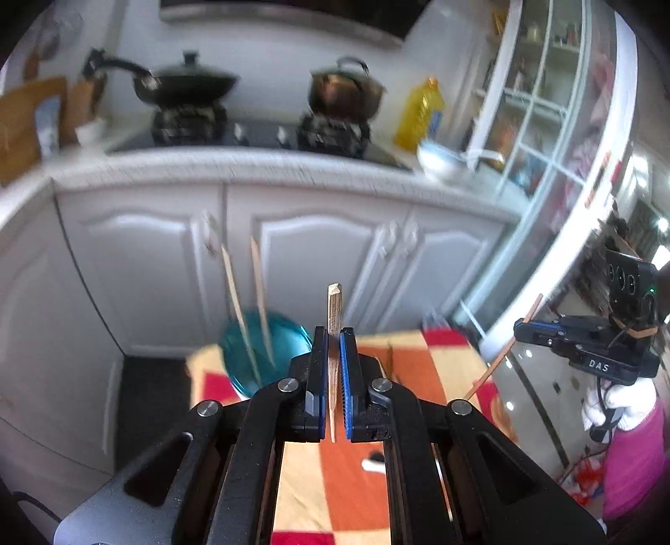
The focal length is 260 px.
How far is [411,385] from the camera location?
17.31 inches

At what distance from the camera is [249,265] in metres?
0.606

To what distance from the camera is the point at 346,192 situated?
0.539m

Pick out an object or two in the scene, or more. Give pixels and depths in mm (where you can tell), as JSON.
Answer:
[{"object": "pale wooden chopstick", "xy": [333, 318]}, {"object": "white cabinet doors", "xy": [330, 251], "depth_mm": 646}]

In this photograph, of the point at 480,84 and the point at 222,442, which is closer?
the point at 222,442

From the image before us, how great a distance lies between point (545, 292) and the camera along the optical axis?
0.628 m

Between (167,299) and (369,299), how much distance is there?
0.615 m

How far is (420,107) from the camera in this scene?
2.721 feet

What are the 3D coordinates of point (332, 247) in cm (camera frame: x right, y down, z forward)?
(0.2, -6.6, 63.8)

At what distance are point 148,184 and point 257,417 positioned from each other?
0.519 metres

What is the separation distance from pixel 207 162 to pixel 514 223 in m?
0.955

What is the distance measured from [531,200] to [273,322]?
0.936 m

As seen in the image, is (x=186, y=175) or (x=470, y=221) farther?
(x=470, y=221)

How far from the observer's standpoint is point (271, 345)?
34.1 cm

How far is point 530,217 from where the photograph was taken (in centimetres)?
70.8

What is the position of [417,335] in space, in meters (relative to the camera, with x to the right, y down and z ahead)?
(0.191, 0.135, 0.541)

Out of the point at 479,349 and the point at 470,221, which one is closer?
the point at 470,221

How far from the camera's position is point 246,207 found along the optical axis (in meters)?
0.503
